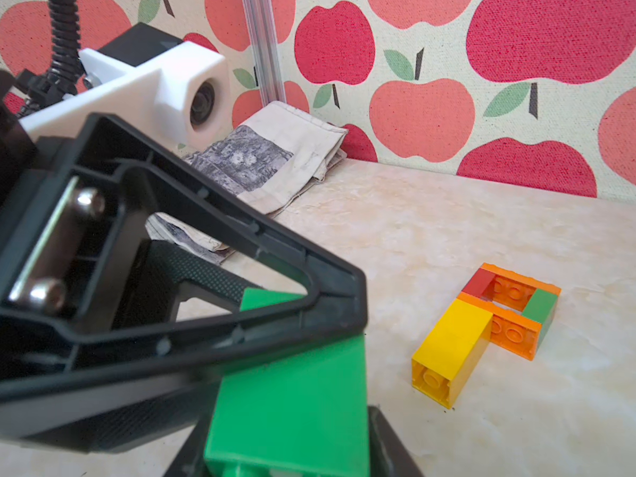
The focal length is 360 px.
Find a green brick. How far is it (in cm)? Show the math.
Pixel: (289, 429)
Opposite edges: (207, 442), (368, 437)
Apparent size = sqrt((368 - 207)**2 + (442 - 437)**2) = 161 px
Physical size ~ 3.7 cm
Depth = focal length * physical size / apparent size = 360 * 3.7 / 161 = 8.3 cm
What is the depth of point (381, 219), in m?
0.520
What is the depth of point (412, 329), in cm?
34.3
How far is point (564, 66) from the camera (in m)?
0.448
